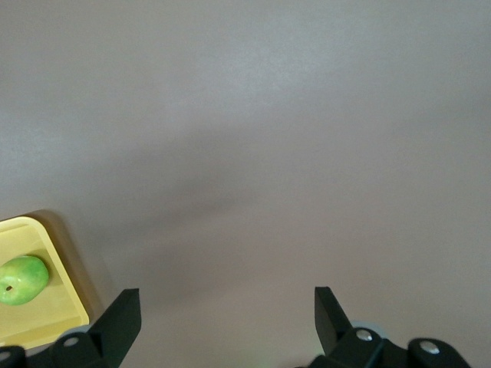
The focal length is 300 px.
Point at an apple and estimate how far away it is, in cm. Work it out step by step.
Pixel: (21, 279)
Endpoints: (24, 255), (24, 303)
Apparent size = 303 − 255 = 48 px
Real size ≈ 8.3 cm
Depth = focal length × real size ÷ apparent size = 300 × 8.3 ÷ 48 = 51.9 cm
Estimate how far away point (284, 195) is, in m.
0.572
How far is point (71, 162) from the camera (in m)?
0.530
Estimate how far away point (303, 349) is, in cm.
67.4
